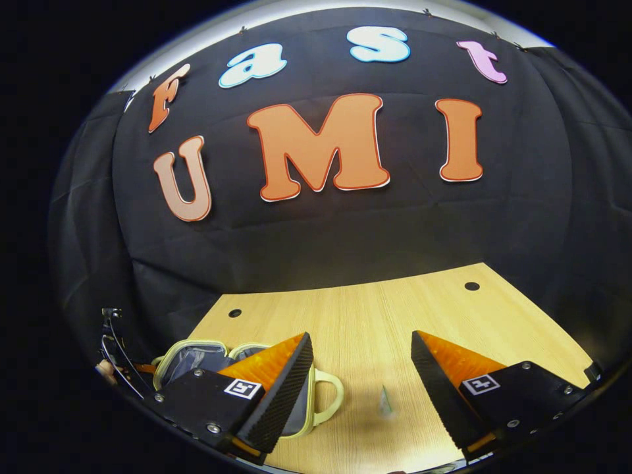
<question>What is the distance between the camera and the spot at pixel <491, 131>? Answer in inches.</question>
<answer>15.5 in</answer>
<question>whats closer to the camera the spot at pixel <395, 137> or the spot at pixel <324, 206></question>
<answer>the spot at pixel <395, 137></answer>
<question>Estimate how far from the lens the spot at pixel <493, 180> is. Answer in inches.</question>
<answer>18.4 in</answer>
<question>Estimate the camera's range to the spot at pixel <248, 148>. Answer in inches.</question>
<answer>20.6 in</answer>
<question>distance from camera to the spot at pixel <243, 193>? Answer in inches.</question>
<answer>23.2 in</answer>
<question>dist the spot at pixel <493, 180> to the spot at pixel <405, 245>? Answer in inches.</question>
<answer>15.4 in</answer>
